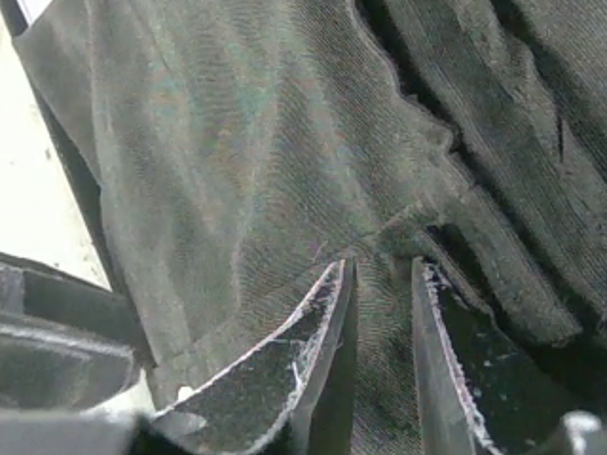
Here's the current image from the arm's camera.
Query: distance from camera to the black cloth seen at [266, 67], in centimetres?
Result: 16.8 centimetres
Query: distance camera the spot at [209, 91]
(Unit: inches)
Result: 7.7 inches
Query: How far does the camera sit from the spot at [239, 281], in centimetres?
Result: 18.6 centimetres
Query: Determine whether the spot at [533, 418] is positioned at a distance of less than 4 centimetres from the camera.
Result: nope
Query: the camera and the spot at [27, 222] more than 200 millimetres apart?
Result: yep
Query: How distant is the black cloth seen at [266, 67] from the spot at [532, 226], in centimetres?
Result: 7.5 centimetres
